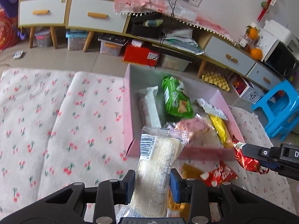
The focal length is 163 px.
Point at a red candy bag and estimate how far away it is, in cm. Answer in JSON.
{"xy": [246, 159], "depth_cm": 18.5}
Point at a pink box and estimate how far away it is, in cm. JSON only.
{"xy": [128, 109], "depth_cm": 25.3}
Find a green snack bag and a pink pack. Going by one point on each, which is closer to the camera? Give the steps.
Green snack bag: pixel (176, 97), depth ≈ 30.3 cm
Pink pack: pixel (193, 127), depth ≈ 26.0 cm
Depths: 26.0 < 30.3
Answer: pink pack
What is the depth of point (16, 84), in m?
0.243
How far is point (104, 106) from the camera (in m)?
0.290
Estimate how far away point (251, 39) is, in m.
0.939
